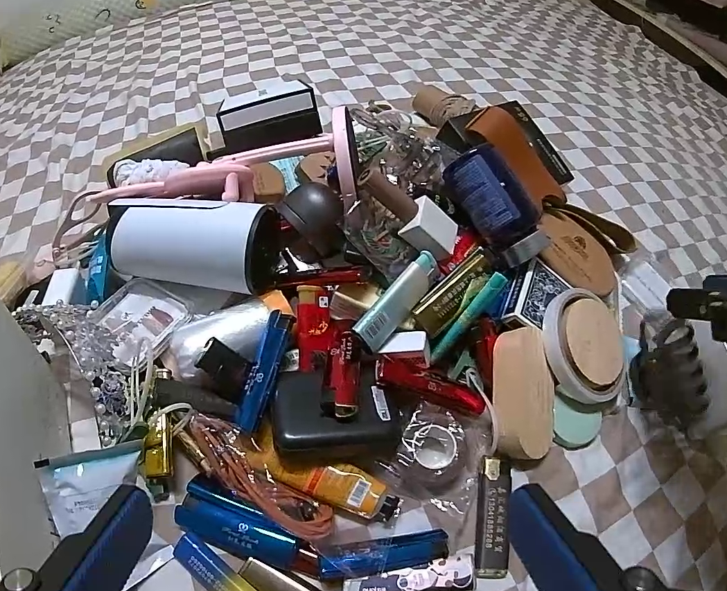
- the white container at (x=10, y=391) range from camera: 6.9 in
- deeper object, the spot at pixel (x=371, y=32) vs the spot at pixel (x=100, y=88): the spot at pixel (x=371, y=32)
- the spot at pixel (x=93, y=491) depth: 7.2 in
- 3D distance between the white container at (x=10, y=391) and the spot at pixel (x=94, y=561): 7.2 in
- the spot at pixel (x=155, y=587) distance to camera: 7.6 in
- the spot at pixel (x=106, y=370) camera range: 8.8 in
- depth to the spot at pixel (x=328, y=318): 11.6 in
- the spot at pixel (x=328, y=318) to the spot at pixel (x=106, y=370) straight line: 6.0 in
